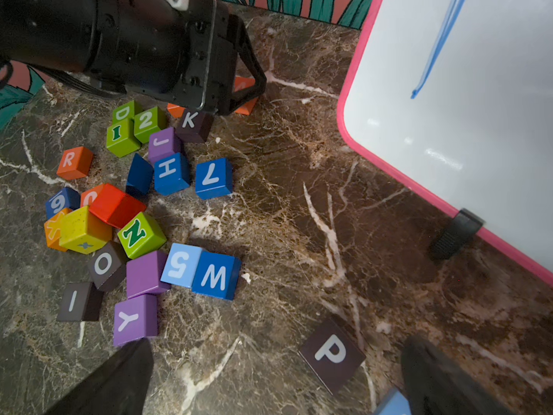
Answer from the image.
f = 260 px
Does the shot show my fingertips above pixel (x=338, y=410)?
Yes.
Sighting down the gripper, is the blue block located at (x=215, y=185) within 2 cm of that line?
no
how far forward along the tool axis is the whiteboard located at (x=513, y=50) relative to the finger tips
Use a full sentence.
Counting only the direction the gripper points, the whiteboard located at (x=513, y=50) is ahead of the jaw tips by 2.9 in.
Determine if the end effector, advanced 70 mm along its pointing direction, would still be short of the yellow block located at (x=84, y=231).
yes
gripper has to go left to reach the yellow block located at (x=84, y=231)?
yes
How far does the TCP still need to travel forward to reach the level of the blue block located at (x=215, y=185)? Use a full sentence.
To be level with the blue block located at (x=215, y=185), the gripper must still advance 5.9 in.
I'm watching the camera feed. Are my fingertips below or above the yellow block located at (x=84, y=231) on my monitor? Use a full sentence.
In the 2D image, the fingertips are below the yellow block located at (x=84, y=231).
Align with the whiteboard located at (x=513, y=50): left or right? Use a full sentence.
To line up with the whiteboard located at (x=513, y=50), the gripper must shift right.
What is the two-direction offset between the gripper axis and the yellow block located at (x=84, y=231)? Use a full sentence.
To center the yellow block located at (x=84, y=231) on the tool axis, the gripper moves 6.6 in left and 1.3 in down.
